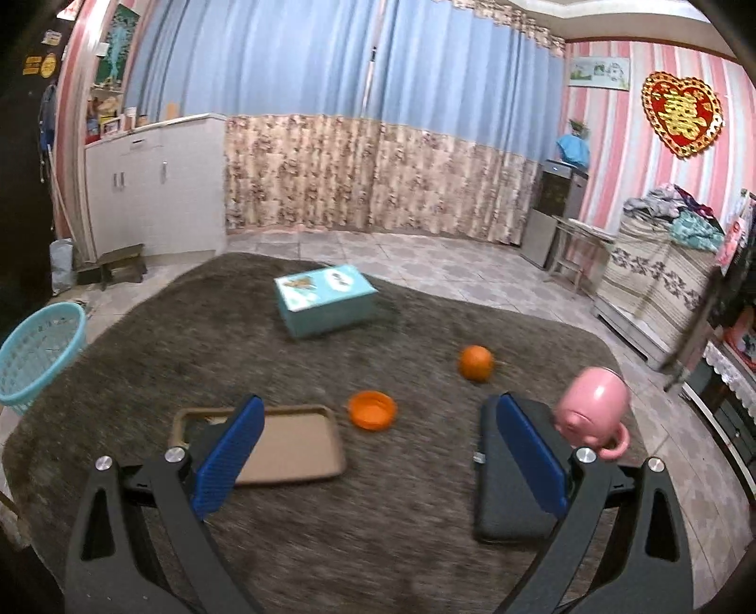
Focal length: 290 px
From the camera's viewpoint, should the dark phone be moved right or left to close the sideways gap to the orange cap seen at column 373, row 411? left
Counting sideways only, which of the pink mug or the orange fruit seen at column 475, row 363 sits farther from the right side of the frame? the orange fruit
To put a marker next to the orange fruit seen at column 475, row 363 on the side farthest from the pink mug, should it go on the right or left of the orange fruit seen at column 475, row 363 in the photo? left
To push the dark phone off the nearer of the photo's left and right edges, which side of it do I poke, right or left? left
